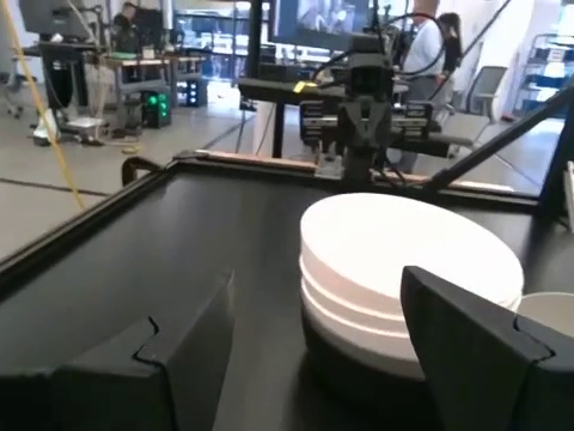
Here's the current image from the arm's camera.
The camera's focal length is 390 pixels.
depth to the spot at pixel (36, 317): 0.35m.
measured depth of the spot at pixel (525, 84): 4.16m.
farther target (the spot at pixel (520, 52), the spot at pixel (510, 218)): The spot at pixel (520, 52).
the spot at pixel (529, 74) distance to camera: 4.11m.
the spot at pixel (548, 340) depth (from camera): 0.06m.
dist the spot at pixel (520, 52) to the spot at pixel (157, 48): 4.17m.
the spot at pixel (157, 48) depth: 4.80m.
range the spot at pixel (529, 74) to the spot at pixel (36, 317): 4.96m.
